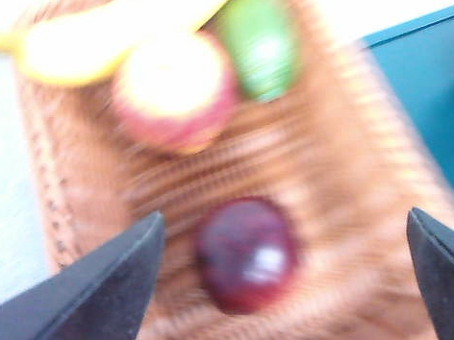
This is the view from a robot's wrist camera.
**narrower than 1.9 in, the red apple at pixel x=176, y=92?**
No

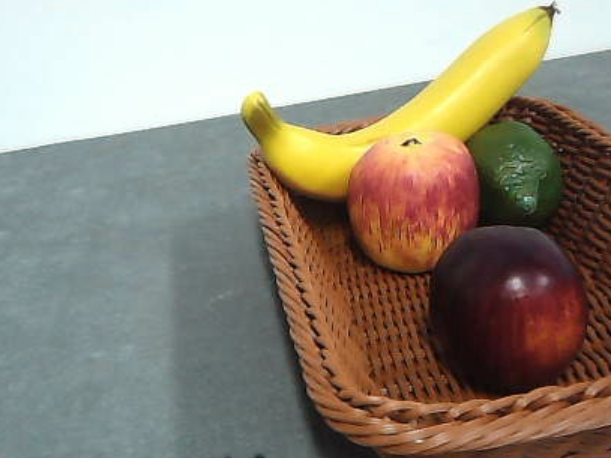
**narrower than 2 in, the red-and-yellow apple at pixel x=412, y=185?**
No

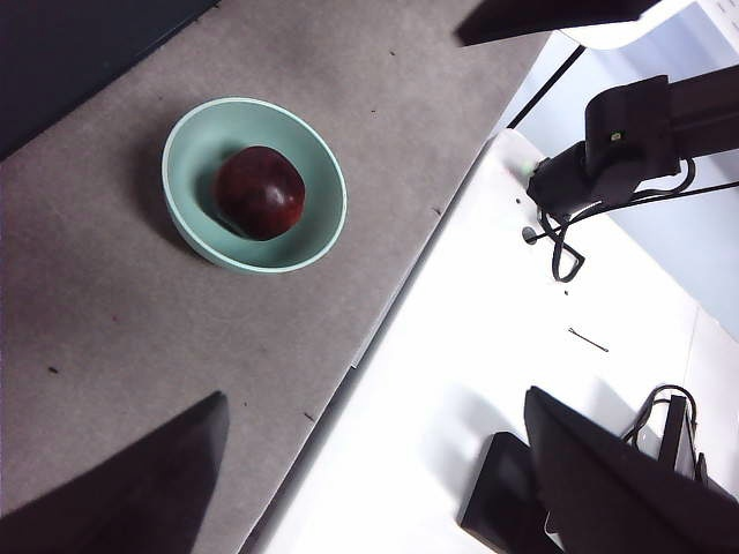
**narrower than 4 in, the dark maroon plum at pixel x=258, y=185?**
Yes

